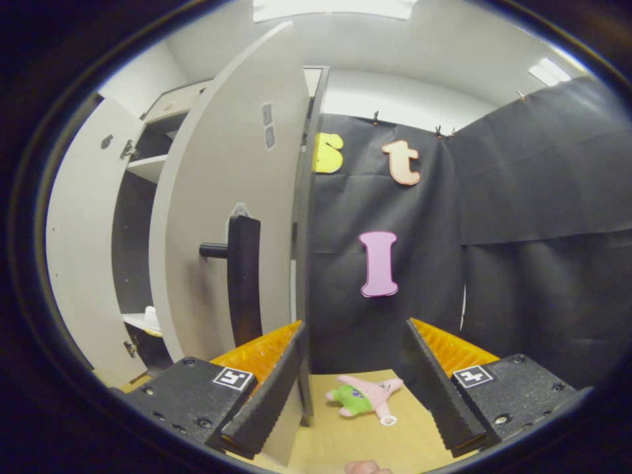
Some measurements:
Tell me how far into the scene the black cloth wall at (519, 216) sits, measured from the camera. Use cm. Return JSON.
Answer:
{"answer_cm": 51.8}
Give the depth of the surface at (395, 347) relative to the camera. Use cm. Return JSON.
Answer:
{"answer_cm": 79.5}
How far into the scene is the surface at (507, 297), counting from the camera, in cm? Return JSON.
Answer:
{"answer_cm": 55.1}
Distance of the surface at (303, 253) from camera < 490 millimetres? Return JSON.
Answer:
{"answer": true}
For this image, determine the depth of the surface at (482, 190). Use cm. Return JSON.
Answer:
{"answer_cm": 71.0}
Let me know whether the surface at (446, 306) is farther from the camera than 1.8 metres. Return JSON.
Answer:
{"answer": false}
